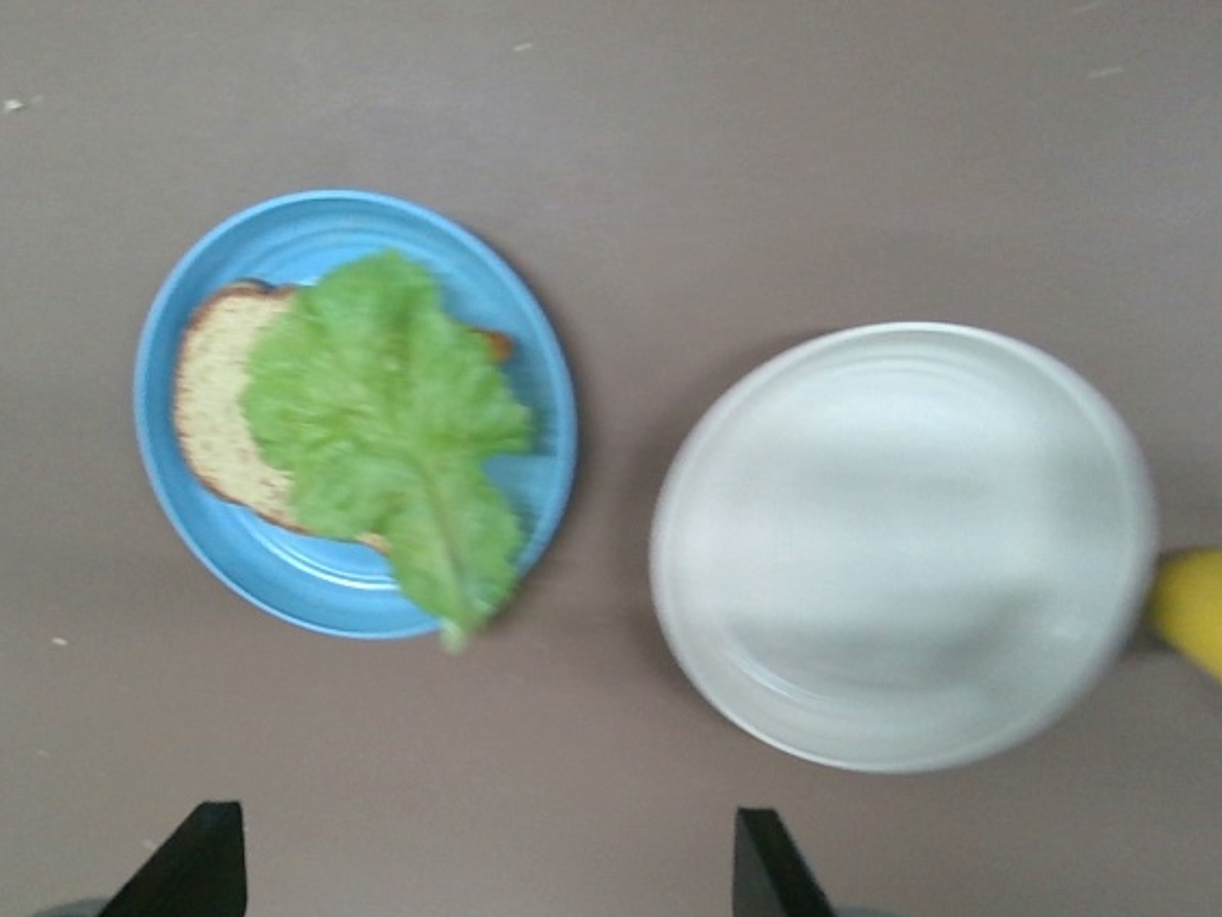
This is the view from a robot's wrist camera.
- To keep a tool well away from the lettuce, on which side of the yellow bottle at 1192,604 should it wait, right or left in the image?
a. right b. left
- a
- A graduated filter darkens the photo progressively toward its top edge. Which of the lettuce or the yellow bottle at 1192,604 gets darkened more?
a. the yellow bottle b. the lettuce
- b
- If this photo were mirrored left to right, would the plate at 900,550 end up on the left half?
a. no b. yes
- b
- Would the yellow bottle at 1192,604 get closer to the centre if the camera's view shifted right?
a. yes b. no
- a
